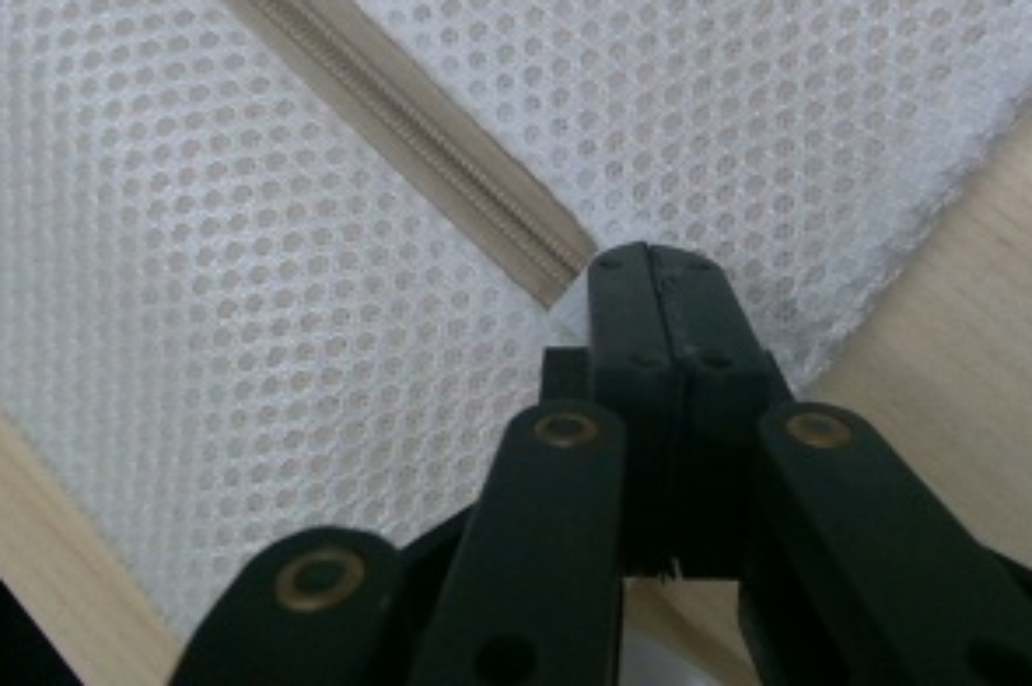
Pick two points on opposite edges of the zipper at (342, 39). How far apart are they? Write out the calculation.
Actual size ≈ 1.4 cm
Edges: (305, 79), (366, 15)
Size in the image = sqrt((366 - 305)^2 + (79 - 15)^2) = 88 px
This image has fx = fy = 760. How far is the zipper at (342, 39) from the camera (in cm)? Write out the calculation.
Depth = focal length * actual size / size in the image = 760 * 1.4 / 88 = 12.1 cm
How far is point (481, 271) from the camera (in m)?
0.12
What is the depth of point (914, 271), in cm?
10.8
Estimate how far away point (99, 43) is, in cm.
13.3
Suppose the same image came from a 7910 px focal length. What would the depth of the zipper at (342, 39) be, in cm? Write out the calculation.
Depth = focal length * actual size / size in the image = 7910 * 1.4 / 88 = 125.8 cm
